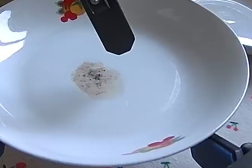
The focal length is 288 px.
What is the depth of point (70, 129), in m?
0.14
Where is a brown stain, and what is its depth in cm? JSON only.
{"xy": [97, 79], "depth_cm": 17.2}
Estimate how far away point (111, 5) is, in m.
0.15
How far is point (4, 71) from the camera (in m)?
0.17
